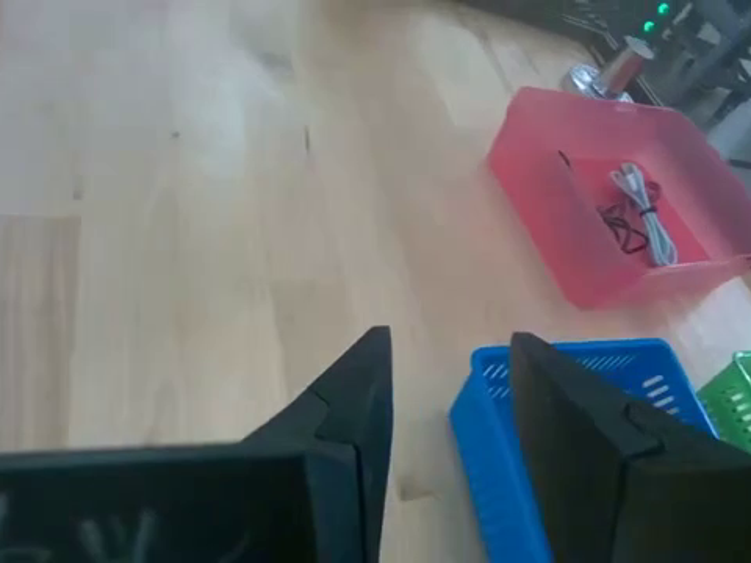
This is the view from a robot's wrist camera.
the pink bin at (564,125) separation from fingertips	42.0 centimetres.
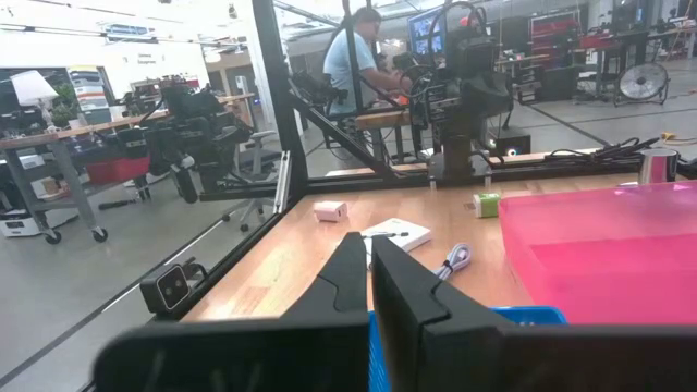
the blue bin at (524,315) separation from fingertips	21.9 centimetres.
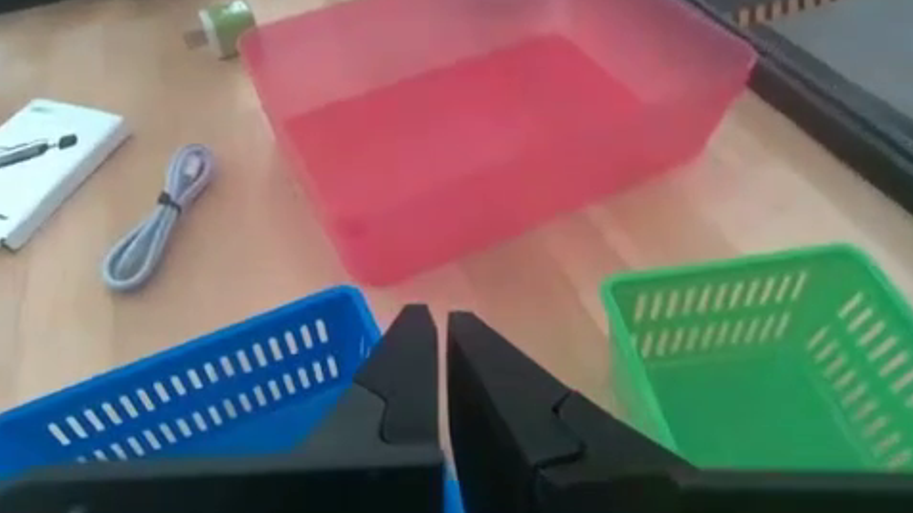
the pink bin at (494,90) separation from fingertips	36.1 centimetres.
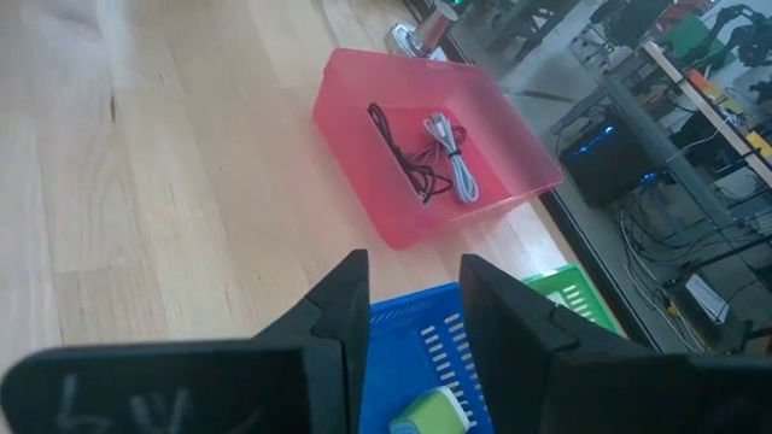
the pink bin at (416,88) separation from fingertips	39.8 centimetres.
